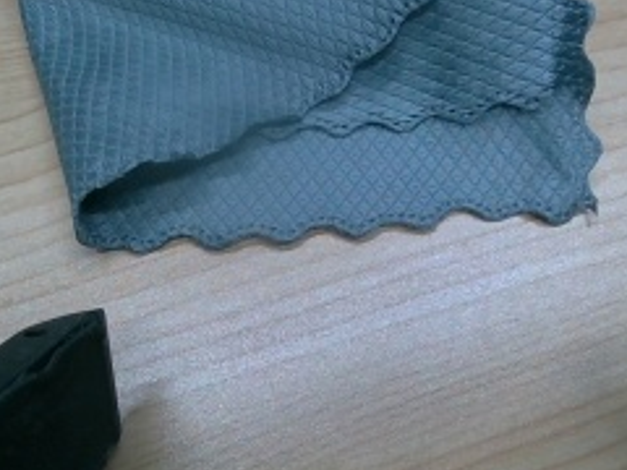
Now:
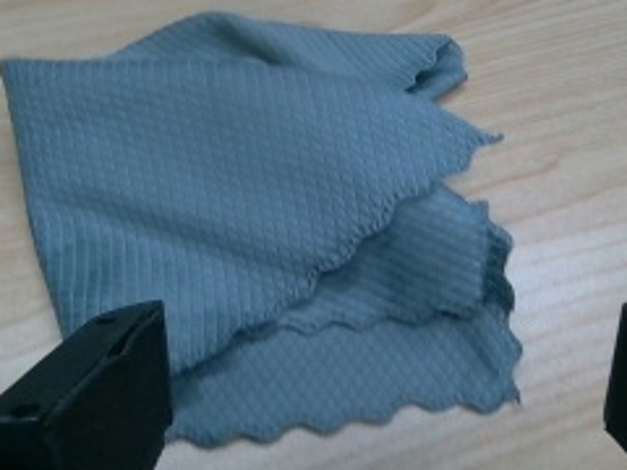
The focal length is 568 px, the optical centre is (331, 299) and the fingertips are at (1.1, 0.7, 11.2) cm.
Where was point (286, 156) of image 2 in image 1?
out of view
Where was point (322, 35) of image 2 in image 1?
out of view
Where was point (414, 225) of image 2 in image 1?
out of view
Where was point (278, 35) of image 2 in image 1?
out of view
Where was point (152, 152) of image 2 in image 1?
out of view
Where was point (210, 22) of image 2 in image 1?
out of view
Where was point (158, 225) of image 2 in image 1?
[167, 16]
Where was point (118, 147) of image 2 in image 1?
out of view
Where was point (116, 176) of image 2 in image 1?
out of view
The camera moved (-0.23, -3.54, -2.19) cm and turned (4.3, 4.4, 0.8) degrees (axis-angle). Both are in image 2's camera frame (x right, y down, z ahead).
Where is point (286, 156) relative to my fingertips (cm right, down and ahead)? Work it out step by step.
Match in image 1: out of view, so can't triangulate
Estimated depth: about 15.5 cm
Right of the camera = (x - centre x) * depth / focal length = (286 - 331) * 15.5 / 568 = -1.2 cm
Down from the camera = (y - centre y) * depth / focal length = (156 - 299) * 15.5 / 568 = -3.9 cm
From the fingertips = (right, down, depth) - fingertips = (-1.2, -3.9, 15.5) - (1.1, 0.7, 11.2) = (-2.3, -4.6, 4.3) cm
Between the fingers? no
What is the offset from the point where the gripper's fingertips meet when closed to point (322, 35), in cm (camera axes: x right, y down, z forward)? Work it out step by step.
Match in image 1: out of view, so can't triangulate
Estimated depth: about 19.8 cm
Right of the camera = (x - centre x) * depth / focal length = (322 - 331) * 19.8 / 568 = -0.3 cm
Down from the camera = (y - centre y) * depth / focal length = (35 - 299) * 19.8 / 568 = -9.2 cm
From the fingertips = (right, down, depth) - fingertips = (-0.3, -9.2, 19.8) - (1.1, 0.7, 11.2) = (-1.4, -9.9, 8.6) cm
Between the fingers? no
